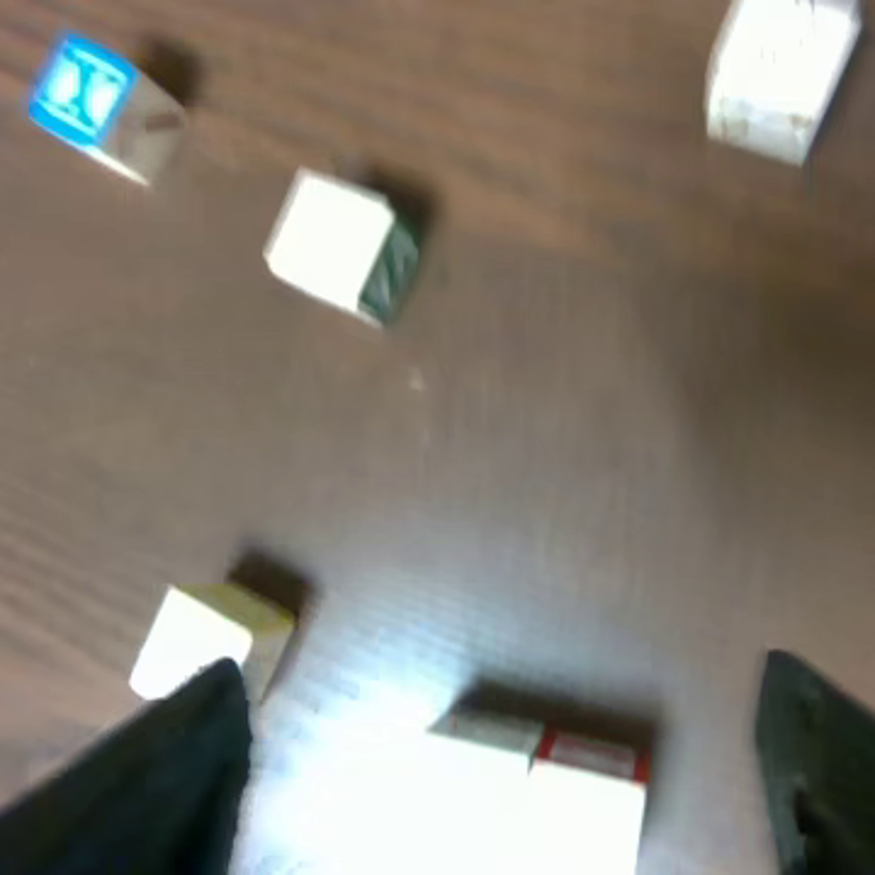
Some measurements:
### Panning which way, right or left, would be a mistake if you want the white cube at pixel (217, 621) centred in the shot?
right

### To put the white cube at pixel (217, 621) at the image centre by turning the camera, should the camera turn left or right?
left

